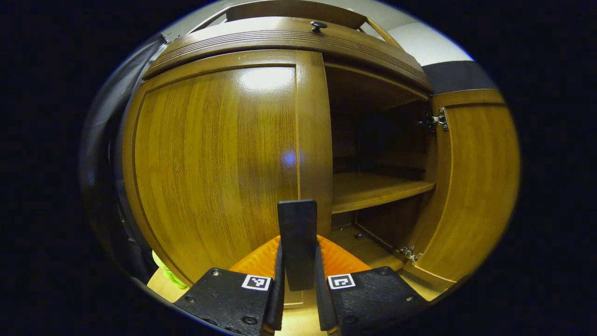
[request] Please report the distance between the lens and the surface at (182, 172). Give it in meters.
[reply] 0.12 meters
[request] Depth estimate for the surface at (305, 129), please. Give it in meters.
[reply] 0.14 meters
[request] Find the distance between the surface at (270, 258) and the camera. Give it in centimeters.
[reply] 9 centimeters
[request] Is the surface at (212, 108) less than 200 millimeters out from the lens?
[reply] yes
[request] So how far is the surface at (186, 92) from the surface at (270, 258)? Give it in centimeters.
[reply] 20 centimeters
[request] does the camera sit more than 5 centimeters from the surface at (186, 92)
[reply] yes
